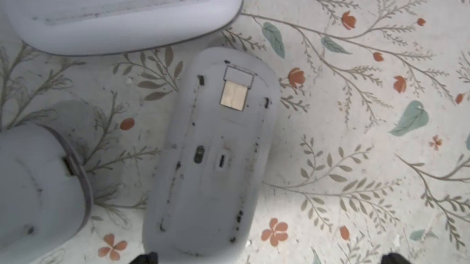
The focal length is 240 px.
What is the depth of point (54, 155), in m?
0.103
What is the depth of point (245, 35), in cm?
14.6
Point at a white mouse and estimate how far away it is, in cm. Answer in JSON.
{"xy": [201, 203], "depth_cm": 11.5}
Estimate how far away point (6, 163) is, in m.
0.098
